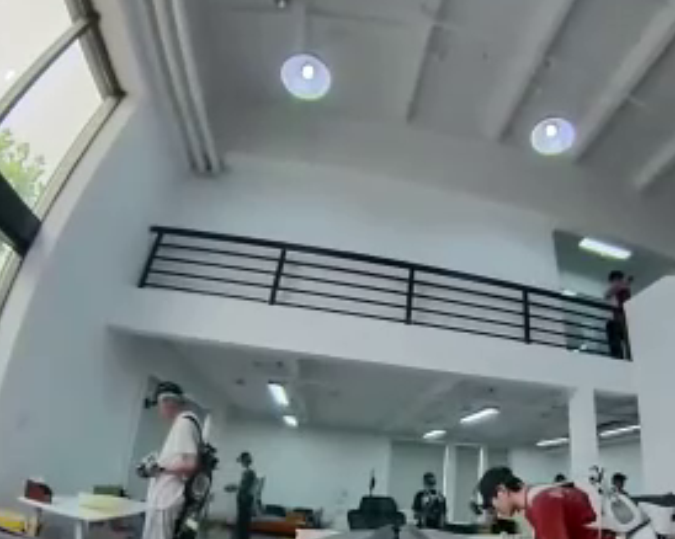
Prompt: What's the range from the camera to the spot at (314,178), in metres? Round it. Use a full sentence.
Response: The spot at (314,178) has a depth from the camera of 4.9 metres.

Prompt: Report the depth value at the spot at (646,156). In metres, please. Round it. Use a full sentence.
Response: From the viewpoint of this photo, the spot at (646,156) is 4.6 metres away.

Prompt: Give an estimate of the distance between the spot at (314,178) and the spot at (242,35). In metres, please. Round it. Use a full sentence.
Response: Going straight from the spot at (314,178) to the spot at (242,35) covers 2.0 metres.

Prompt: how far away is the spot at (188,271) from the camera in this shot
In metres, please. Round it. Use a full sentence.
Response: The spot at (188,271) sits 4.2 metres from the camera.

Prompt: When you look at this photo, can you tell me which of the two, the spot at (242,35) or the spot at (311,491), is positioned farther away from the camera that took it? Use a full sentence.
Response: Of the pair the spot at (242,35) and the spot at (311,491), the one farther out is the spot at (311,491).

Prompt: What's the camera's distance to the spot at (380,333), in metres? Round it. Use a full sentence.
Response: The spot at (380,333) lies at roughly 3.7 metres from the camera.

